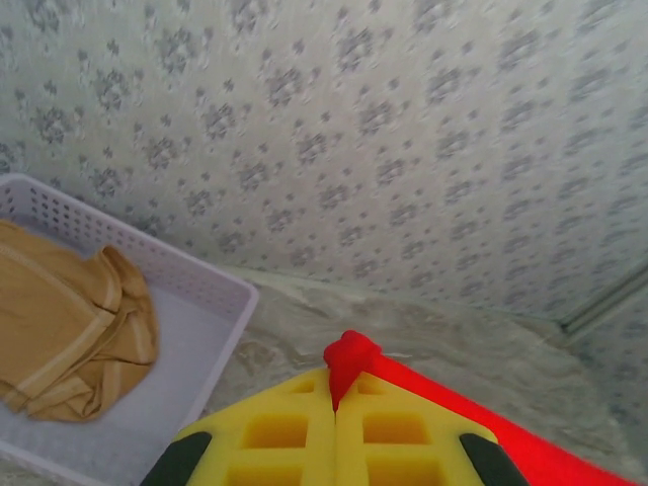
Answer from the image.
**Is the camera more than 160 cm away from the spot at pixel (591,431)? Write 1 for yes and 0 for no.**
0

